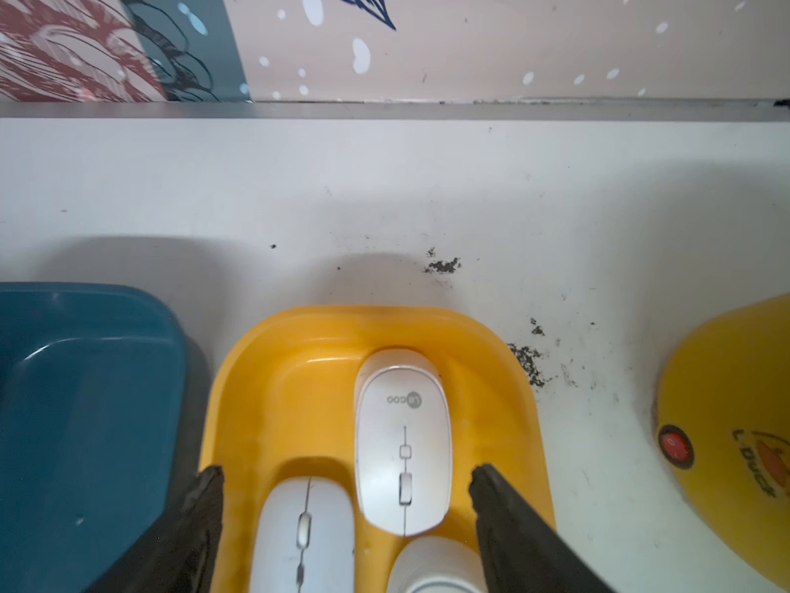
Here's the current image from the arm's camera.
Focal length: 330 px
[INFO] the white mouse at [402, 414] est. width: 5.7 cm.
[INFO] direct distance the yellow bin at [280, 412]–the white mouse at [402, 414]: 8.2 cm.
